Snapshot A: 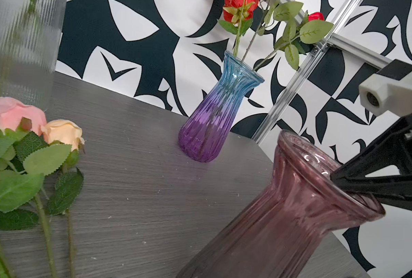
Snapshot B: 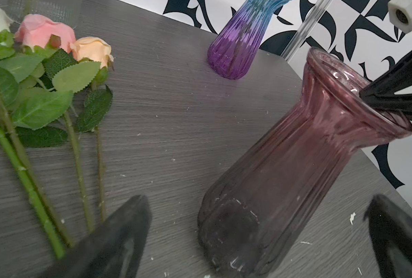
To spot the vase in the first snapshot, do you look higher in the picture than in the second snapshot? No.
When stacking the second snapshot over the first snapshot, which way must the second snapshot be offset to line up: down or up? Down.
